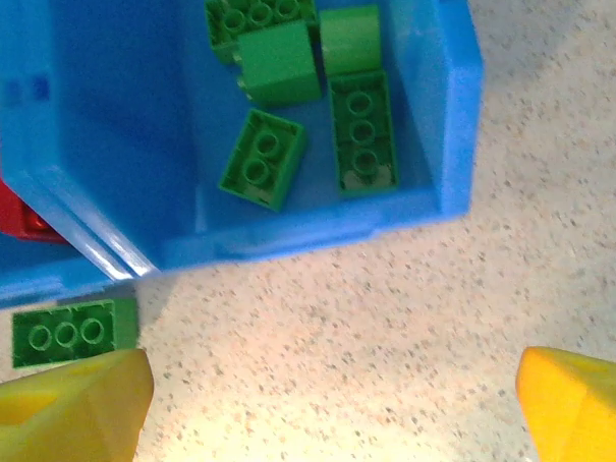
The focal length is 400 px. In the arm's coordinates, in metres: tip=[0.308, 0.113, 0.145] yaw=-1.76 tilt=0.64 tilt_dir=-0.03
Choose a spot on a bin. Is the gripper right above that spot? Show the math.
Bin: at (458, 126)
Spot straight below the gripper: (360, 324)
Gap right in the picture ~ 0.040 m
Gap up in the picture ~ 0.073 m
Picture right, in the arm's axes = (cos(yaw), sin(yaw)) = (cos(-1.76), sin(-1.76)) = (-0.188, -0.982)
Picture up, in the arm's axes = (-sin(yaw), cos(yaw)) = (0.982, -0.188)
Move = gap right * picture right + gap up * picture up = 0.040 * (-0.188, -0.982) + 0.073 * (0.982, -0.188) = (0.064, -0.053) m
Target = tip + move = (0.308, 0.113) + (0.064, -0.053) = (0.372, 0.060) m
Distance to move = sqrt(0.064**2 + (-0.053)**2) = 0.083 m
Lined up (within 0.02 m)? 0.083 >= 0.02, so no
